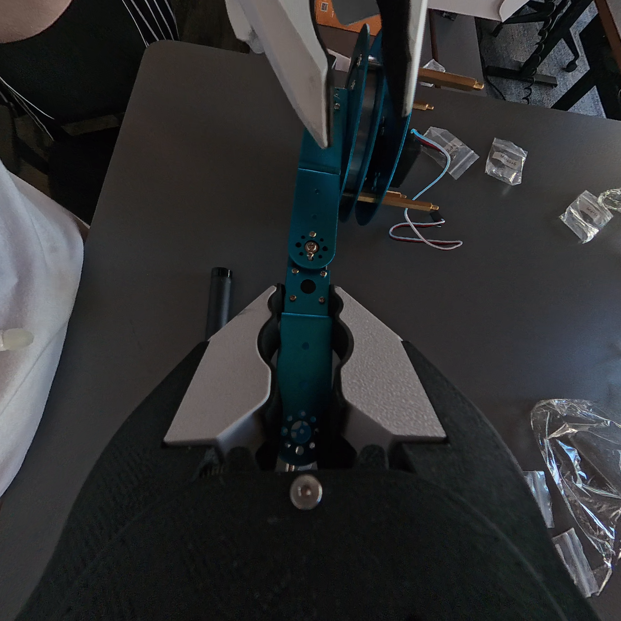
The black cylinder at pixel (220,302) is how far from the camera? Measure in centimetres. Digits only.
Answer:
20.4
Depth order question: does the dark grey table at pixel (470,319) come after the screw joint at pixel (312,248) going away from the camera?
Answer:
yep
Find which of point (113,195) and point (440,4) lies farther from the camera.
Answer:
point (440,4)
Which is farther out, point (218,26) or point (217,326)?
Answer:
point (218,26)
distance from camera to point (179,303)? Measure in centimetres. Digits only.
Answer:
21.3
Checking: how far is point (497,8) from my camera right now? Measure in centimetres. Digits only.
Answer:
77.0
